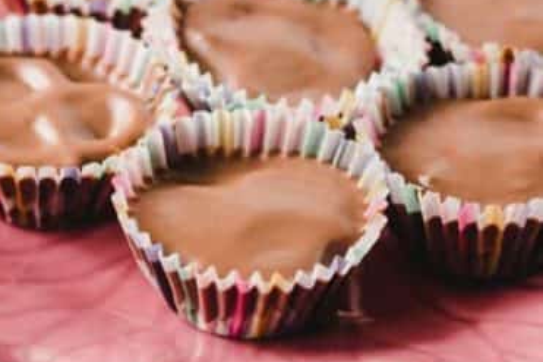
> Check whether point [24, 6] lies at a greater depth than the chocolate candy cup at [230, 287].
Yes.
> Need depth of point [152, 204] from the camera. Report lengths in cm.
53.2 centimetres.
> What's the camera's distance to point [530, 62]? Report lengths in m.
0.556 metres.
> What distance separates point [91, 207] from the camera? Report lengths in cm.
54.5 centimetres.
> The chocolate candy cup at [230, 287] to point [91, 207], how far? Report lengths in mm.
46 millimetres.
